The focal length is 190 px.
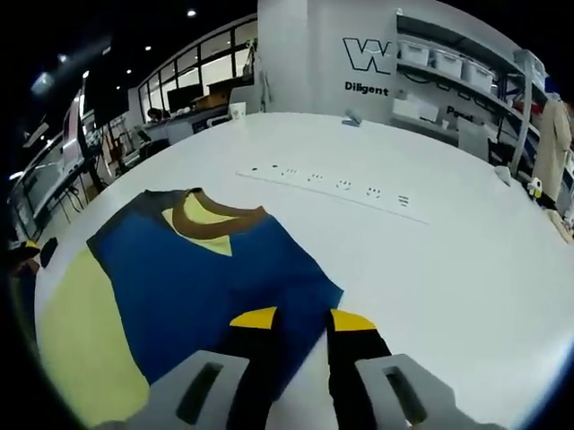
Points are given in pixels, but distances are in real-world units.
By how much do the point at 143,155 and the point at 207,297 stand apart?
105.52 inches

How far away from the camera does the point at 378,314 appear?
0.12 metres

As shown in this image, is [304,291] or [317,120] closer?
[304,291]

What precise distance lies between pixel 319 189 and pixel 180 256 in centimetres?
18.8

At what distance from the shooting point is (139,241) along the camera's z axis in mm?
171

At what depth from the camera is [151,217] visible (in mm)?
208

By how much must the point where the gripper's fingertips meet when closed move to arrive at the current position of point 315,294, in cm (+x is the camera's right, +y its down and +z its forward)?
(0.3, -0.3, 0.6)

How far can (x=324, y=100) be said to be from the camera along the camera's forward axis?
207.2cm

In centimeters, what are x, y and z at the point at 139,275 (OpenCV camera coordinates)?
(-15.9, 5.3, 13.7)

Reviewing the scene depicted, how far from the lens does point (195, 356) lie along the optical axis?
0.05 meters

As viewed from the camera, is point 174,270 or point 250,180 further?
point 250,180

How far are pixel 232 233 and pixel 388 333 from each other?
6.59 inches

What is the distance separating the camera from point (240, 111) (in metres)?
0.66

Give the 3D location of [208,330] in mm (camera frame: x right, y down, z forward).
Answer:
(-63, 77, 110)

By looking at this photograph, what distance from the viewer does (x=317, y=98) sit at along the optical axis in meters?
2.02

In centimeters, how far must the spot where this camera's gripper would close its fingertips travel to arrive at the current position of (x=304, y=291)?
1.0

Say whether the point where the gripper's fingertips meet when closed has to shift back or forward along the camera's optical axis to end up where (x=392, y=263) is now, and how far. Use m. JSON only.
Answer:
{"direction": "forward", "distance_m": 0.027}

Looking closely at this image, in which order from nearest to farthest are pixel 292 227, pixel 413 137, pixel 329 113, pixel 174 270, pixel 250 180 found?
1. pixel 174 270
2. pixel 292 227
3. pixel 250 180
4. pixel 413 137
5. pixel 329 113

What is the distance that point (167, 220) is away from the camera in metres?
0.20

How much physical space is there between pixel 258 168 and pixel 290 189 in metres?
0.09

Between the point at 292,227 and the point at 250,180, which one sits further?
the point at 250,180

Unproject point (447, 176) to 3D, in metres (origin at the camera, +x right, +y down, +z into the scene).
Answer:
(0.317, -0.098, 0.298)

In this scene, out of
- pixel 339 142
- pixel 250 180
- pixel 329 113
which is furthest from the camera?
pixel 329 113

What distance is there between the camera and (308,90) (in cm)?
188.2

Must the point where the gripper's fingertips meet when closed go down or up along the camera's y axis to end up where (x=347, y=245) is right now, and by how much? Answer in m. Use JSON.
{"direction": "up", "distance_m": 0.035}

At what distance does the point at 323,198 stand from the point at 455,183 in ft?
0.97

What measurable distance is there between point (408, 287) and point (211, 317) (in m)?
0.16
